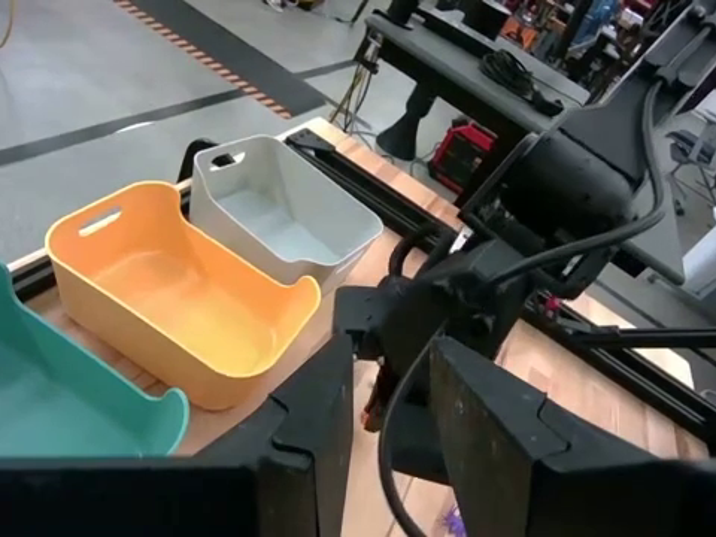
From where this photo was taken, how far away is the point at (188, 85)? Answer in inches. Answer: About 98.8 inches
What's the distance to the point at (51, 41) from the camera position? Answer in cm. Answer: About 229.6 centimetres
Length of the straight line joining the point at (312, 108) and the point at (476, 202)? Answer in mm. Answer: About 2808 millimetres
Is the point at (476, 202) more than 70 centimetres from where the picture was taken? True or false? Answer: False
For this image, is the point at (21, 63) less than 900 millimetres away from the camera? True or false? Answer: False
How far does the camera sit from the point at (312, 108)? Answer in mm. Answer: About 2912 millimetres
